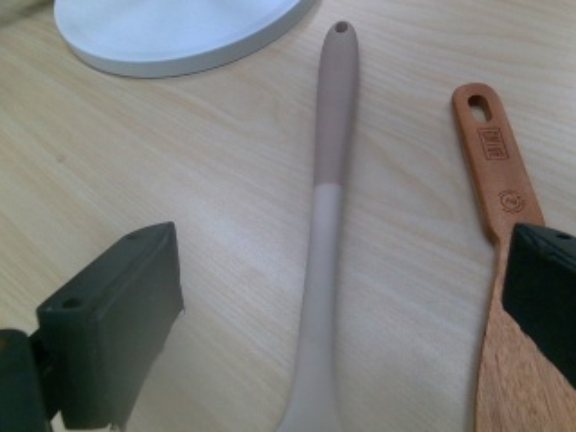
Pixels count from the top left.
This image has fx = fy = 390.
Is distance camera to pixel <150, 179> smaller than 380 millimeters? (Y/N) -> Y.
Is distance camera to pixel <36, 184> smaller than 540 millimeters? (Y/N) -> Y.
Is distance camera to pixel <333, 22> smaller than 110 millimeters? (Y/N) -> N.
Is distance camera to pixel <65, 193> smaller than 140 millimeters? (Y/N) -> N.
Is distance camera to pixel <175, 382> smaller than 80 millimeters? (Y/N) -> N.
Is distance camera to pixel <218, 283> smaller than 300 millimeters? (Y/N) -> Y.
